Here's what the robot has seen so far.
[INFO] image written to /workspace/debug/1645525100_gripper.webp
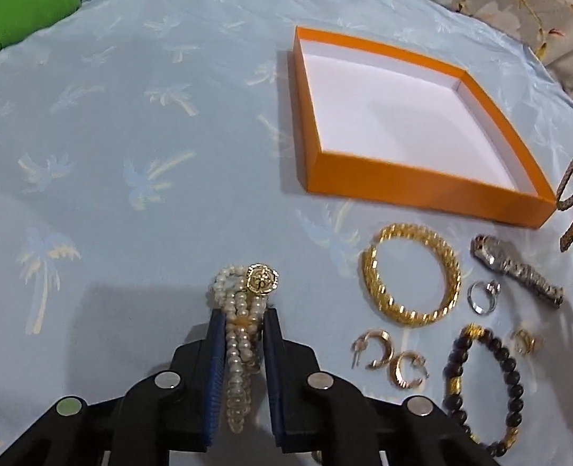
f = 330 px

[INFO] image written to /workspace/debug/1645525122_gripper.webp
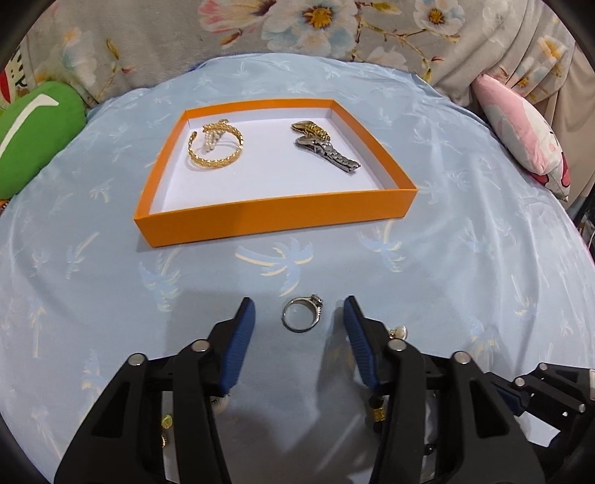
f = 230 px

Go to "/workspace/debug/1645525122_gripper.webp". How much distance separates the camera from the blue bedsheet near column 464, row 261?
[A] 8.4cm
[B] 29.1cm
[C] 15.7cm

C

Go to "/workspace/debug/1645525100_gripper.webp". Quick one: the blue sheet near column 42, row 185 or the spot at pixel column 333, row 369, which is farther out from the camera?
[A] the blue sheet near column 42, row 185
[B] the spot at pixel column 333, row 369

A

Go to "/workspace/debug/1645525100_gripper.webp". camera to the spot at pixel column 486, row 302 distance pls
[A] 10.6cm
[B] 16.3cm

B

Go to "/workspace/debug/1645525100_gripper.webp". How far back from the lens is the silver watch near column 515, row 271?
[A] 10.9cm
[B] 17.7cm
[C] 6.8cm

B

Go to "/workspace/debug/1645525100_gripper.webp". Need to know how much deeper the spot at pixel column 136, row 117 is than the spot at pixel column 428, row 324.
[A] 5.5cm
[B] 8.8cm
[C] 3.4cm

A

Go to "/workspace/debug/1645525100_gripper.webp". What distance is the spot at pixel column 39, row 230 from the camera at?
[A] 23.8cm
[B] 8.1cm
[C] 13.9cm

C

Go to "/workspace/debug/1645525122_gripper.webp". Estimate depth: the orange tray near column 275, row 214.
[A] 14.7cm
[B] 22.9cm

A

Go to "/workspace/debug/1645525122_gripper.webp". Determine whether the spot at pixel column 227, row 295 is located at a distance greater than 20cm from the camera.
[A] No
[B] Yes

A

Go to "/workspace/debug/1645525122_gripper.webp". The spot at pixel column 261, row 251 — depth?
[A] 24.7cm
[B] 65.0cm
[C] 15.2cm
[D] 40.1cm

C

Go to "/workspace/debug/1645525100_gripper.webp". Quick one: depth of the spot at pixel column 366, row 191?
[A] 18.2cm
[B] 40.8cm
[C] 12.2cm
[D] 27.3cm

A

